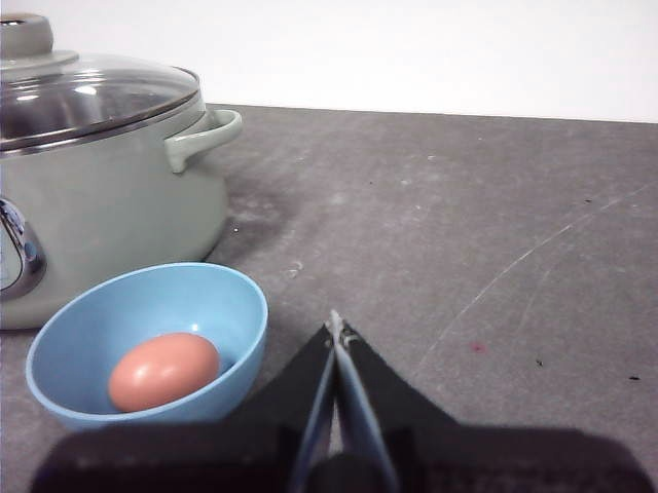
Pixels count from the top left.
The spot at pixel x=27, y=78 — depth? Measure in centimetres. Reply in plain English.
The z-distance from the camera to the spot at pixel x=27, y=78 is 31.6 centimetres.
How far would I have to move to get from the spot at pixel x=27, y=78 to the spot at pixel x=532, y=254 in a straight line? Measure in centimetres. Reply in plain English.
The spot at pixel x=27, y=78 and the spot at pixel x=532, y=254 are 40.1 centimetres apart.
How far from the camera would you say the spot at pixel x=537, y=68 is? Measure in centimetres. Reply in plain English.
Measured from the camera, the spot at pixel x=537, y=68 is 67.3 centimetres away.
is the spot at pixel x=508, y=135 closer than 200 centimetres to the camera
Yes.
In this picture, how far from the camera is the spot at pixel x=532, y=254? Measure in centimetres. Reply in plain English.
The spot at pixel x=532, y=254 sits 39.1 centimetres from the camera.
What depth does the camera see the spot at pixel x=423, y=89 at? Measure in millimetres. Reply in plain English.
The spot at pixel x=423, y=89 lies at roughly 734 millimetres from the camera.
